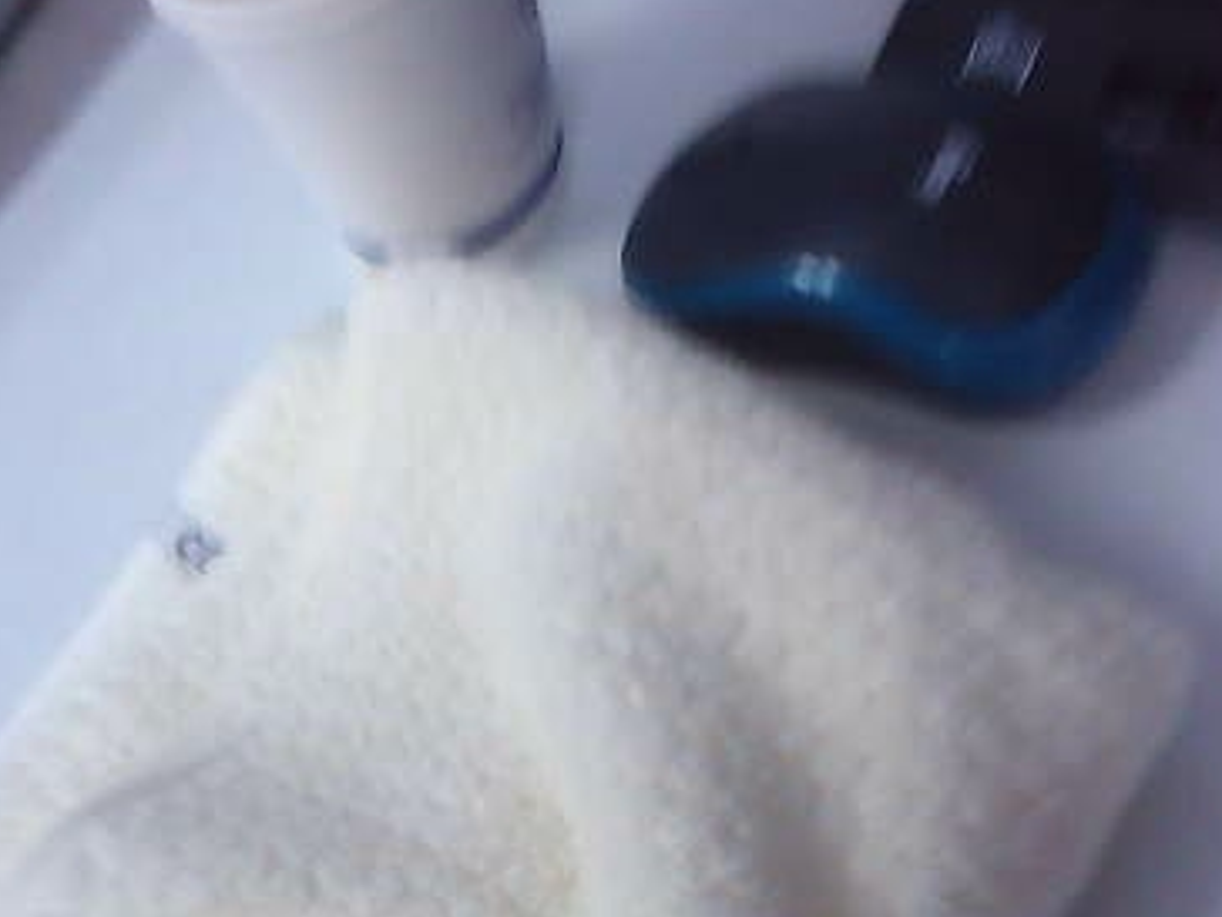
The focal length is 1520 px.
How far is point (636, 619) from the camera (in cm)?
23.0
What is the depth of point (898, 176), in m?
0.27
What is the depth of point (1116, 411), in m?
0.27
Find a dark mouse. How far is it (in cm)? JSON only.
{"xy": [908, 246], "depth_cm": 26.7}
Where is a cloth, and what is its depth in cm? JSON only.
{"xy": [572, 851], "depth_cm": 22.0}
